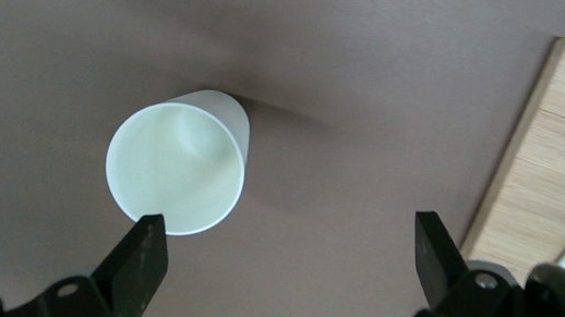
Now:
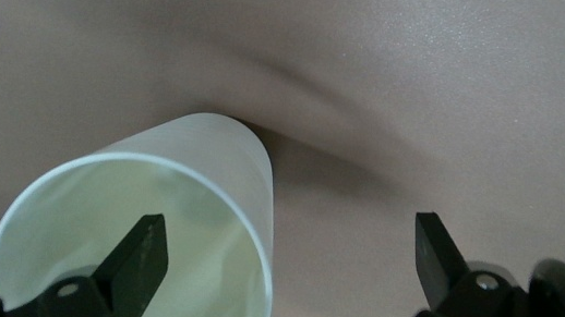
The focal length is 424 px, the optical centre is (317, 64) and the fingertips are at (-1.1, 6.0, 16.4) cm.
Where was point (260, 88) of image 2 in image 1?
[239, 71]
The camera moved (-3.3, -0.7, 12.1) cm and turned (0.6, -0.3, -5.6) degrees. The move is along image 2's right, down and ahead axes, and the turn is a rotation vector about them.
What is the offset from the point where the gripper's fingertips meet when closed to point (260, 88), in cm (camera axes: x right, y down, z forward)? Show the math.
Same point in image 1: (239, 71)
Lens distortion: small, but the parallax is too slight for a reliable depth
Depth by eye: about 18.2 cm
Right of the camera = (x - centre x) * depth / focal length = (260 - 317) * 18.2 / 424 = -2.4 cm
Down from the camera = (y - centre y) * depth / focal length = (88 - 64) * 18.2 / 424 = 1.0 cm
From the fingertips = (right, down, depth) - fingertips = (-2.4, 1.0, 18.2) - (-1.1, 6.0, 16.4) = (-1.3, -5.0, 1.8) cm
Between the fingers? no
